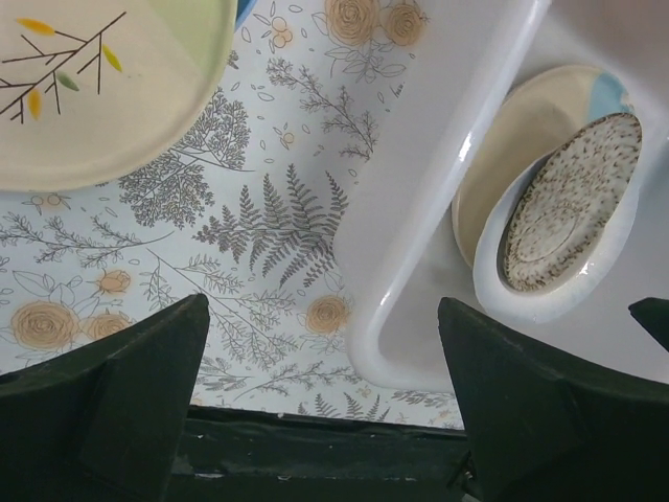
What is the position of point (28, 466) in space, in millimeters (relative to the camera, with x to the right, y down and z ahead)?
(-46, 33, 63)

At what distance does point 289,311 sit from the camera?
0.354m

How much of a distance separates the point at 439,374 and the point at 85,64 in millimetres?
268

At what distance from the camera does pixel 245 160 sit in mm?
288

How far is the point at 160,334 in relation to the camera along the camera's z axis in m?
0.107

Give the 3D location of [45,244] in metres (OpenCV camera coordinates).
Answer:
(-0.183, -0.007, 0.265)

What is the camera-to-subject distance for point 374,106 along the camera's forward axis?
306 mm

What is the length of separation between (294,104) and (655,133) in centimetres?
39.5

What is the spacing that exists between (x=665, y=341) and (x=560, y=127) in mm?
218

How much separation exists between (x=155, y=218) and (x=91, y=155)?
0.226 feet

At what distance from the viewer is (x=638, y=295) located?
439 mm

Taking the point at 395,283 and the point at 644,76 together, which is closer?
the point at 395,283

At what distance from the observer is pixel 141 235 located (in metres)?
0.284

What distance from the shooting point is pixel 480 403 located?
0.353 feet

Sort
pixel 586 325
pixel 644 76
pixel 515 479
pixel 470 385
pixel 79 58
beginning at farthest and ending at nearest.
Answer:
pixel 586 325, pixel 644 76, pixel 79 58, pixel 470 385, pixel 515 479

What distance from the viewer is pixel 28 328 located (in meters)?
0.283

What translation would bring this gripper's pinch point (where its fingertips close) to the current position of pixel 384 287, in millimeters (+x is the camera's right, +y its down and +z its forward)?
(31, -1, 64)

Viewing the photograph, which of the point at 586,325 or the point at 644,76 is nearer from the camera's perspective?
the point at 644,76

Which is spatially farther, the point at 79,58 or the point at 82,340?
the point at 82,340

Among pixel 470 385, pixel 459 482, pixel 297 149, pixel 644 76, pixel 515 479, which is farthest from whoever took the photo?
pixel 459 482

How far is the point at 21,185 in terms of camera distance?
0.704ft

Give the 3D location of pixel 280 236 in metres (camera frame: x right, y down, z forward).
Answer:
(-0.036, -0.014, 0.322)

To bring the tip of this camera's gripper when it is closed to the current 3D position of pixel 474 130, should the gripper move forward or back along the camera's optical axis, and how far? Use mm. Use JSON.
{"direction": "forward", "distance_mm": 44}

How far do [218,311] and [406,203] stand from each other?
186 millimetres

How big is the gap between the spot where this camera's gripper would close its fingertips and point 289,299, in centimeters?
20.2

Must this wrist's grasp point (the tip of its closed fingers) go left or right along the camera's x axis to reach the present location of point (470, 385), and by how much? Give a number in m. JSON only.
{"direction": "right", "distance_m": 0.042}
